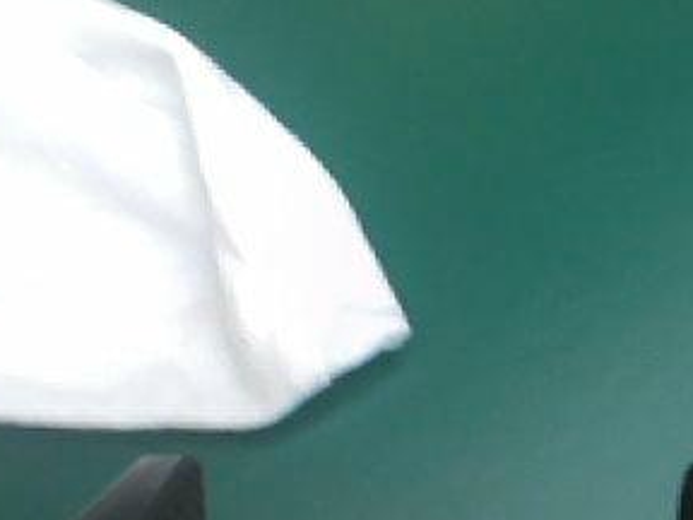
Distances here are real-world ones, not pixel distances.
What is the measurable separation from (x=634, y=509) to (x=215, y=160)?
0.094m

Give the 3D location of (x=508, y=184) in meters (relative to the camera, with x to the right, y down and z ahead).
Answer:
(0.030, -0.014, 0.217)

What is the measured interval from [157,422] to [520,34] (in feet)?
0.330

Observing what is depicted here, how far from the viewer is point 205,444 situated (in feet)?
0.660

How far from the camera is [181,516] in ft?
0.364

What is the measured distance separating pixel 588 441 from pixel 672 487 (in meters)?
0.016

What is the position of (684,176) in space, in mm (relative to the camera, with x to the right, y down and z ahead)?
(63, -15, 217)

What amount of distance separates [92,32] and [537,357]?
0.101 metres

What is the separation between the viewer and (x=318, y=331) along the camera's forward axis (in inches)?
7.99

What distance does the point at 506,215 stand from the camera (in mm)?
215

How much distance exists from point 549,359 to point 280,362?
46mm

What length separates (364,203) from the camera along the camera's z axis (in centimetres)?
21.7

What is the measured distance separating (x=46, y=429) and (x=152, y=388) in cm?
1.9

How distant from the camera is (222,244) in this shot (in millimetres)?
208

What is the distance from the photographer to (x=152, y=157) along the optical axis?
217 mm

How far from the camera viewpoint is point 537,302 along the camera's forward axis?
209 mm

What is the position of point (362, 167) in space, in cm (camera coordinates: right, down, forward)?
(0.3, -1.7, 22.0)

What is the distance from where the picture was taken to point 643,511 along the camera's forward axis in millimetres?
194
